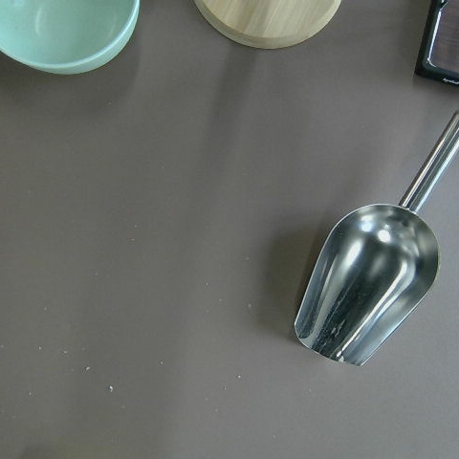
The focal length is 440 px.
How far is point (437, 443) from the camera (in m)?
0.400
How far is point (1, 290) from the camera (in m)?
0.389
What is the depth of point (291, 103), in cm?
41.3
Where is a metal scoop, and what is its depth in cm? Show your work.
Pixel: (376, 268)
Opposite edges: (351, 212), (438, 255)
Apparent size = √((438 − 351)² + (255 − 212)²) = 97 px
Actual size ≈ 8.0 cm
Depth = focal length × actual size / apparent size = 440 × 8.0 / 97 = 36.3 cm
